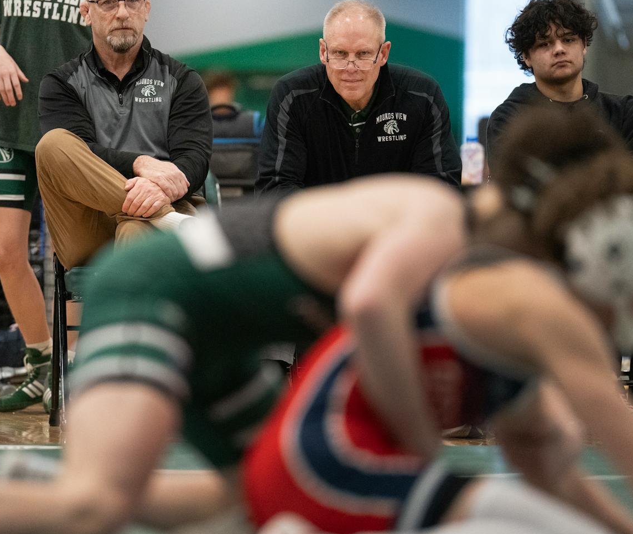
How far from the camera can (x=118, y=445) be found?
3.52m

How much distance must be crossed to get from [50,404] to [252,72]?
1821 centimetres

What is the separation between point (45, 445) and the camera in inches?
300

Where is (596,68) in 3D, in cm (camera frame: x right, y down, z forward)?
(241, -170, 1935)

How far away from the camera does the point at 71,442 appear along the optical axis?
3.62 m

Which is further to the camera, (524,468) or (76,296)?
(76,296)

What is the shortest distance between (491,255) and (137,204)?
484 cm

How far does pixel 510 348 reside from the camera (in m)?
3.47

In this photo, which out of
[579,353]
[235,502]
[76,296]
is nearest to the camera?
[579,353]

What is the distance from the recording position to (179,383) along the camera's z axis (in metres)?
3.76

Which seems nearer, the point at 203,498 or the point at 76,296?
the point at 203,498

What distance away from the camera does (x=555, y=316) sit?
334cm

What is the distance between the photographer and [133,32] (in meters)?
9.13

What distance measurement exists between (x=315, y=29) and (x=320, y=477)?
2475cm

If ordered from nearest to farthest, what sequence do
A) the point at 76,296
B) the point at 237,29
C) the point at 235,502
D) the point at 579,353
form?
the point at 579,353
the point at 235,502
the point at 76,296
the point at 237,29

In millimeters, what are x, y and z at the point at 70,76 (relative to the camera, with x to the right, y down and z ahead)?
(-991, -766, 9104)

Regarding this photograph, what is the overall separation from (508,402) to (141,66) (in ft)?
18.5

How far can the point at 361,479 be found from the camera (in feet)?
11.7

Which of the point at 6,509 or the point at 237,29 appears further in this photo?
the point at 237,29

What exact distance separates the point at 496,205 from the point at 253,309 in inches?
18.4

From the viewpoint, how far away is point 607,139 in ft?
12.3

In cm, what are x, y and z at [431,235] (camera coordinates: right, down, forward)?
(18, -5, 352)

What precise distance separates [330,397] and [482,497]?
1.04ft
